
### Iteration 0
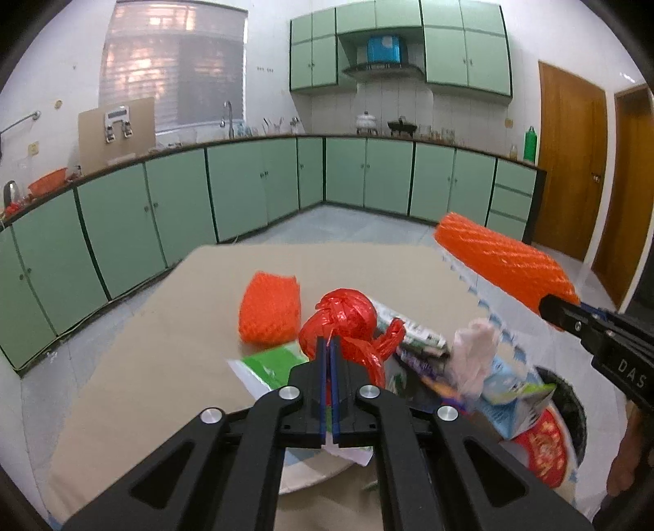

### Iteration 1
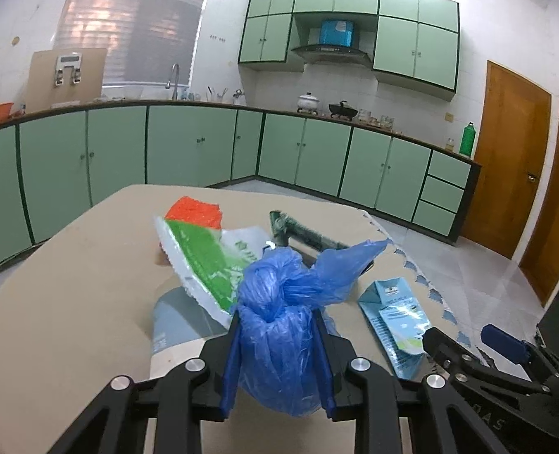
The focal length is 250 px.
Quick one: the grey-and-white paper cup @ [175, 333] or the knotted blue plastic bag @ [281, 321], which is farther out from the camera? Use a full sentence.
Between the knotted blue plastic bag @ [281, 321] and the grey-and-white paper cup @ [175, 333], the one lying at greater depth is the grey-and-white paper cup.
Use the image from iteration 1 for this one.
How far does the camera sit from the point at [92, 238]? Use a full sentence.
The scene depth at the point at [92, 238] is 0.29 m.
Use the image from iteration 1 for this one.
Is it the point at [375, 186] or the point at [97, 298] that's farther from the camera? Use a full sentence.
Given the point at [375, 186] and the point at [97, 298], the farther one from the lens is the point at [375, 186].
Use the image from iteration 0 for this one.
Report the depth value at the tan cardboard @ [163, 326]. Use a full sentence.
Measured from the camera, the tan cardboard @ [163, 326] is 0.30 m away.
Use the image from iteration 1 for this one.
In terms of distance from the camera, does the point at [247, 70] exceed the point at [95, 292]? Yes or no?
Yes
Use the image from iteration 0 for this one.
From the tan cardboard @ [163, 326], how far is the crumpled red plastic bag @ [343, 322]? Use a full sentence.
A string stretched from the tan cardboard @ [163, 326] to the crumpled red plastic bag @ [343, 322] would measure 0.28 m.
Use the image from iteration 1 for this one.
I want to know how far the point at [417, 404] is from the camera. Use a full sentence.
Looking through the camera, the point at [417, 404] is about 0.06 m away.
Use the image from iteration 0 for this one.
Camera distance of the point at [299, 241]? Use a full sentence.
As far as I can tell, the point at [299, 241] is 1.80 m from the camera.
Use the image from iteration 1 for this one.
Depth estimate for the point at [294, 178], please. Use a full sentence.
Relative to the camera, the point at [294, 178] sits at a depth of 2.51 m.
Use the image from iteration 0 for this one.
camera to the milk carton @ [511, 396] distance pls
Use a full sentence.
The camera is separated from the milk carton @ [511, 396] by 0.14 m.
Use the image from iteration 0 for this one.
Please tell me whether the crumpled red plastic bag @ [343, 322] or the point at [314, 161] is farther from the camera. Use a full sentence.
Of the crumpled red plastic bag @ [343, 322] and the point at [314, 161], the one farther from the camera is the point at [314, 161].
